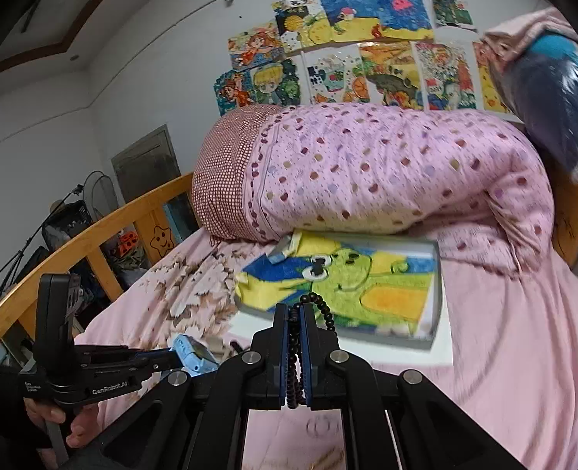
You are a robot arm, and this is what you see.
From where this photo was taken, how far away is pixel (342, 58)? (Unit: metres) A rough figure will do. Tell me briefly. In camera coordinates, pixel (342, 58) has a depth of 0.89 metres.
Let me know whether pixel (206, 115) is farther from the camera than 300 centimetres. no
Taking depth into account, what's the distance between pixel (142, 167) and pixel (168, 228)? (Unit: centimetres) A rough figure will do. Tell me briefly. The 3D distance between pixel (142, 167) and pixel (168, 228) comes to 134 centimetres.
